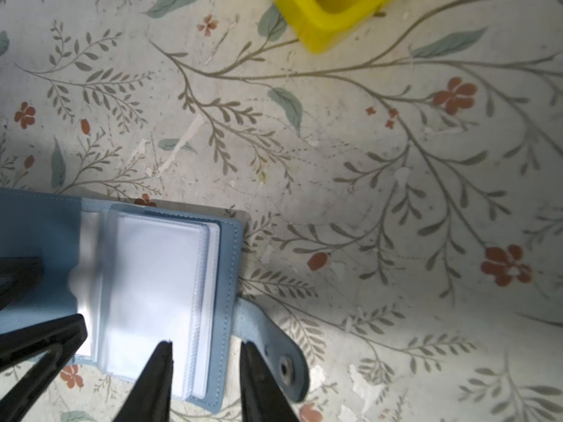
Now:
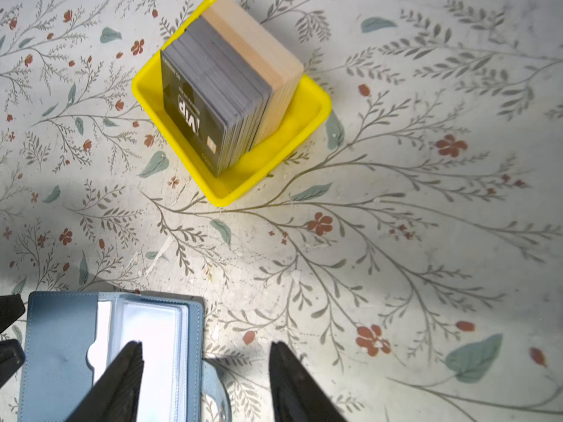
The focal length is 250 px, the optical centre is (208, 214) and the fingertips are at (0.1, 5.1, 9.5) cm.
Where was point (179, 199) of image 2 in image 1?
[216, 55]
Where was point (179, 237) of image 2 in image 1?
[215, 116]
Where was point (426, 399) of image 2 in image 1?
out of view
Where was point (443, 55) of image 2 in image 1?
out of view
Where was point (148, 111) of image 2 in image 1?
out of view
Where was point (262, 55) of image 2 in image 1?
out of view
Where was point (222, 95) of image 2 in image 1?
out of view
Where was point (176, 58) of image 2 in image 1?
out of view
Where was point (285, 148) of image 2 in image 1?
out of view
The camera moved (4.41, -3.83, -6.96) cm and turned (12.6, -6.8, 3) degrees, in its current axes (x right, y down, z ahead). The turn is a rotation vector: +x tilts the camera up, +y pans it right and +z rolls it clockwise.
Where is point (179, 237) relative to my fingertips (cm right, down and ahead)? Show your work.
Match in image 1: (215, 116)
Lens distortion: small, but non-square pixels can throw off triangulation
Depth ≈ 21.6 cm
Right of the camera ≈ -2.5 cm
Down from the camera ≈ 1.8 cm
From the fingertips = (right, down, depth) - fingertips = (-2.5, 1.8, 21.6) - (0.1, 5.1, 9.5) = (-2.6, -3.3, 12.1) cm
Between the fingers? no
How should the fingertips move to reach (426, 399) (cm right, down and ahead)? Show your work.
Match in image 1: out of view, so can't triangulate
Depth ≈ 14.7 cm
Right of the camera ≈ 12.9 cm
Down from the camera ≈ 10.2 cm
From the fingertips = (right, down, depth) - fingertips = (12.9, 10.2, 14.7) - (0.1, 5.1, 9.5) = (12.8, 5.1, 5.2) cm
Between the fingers? no
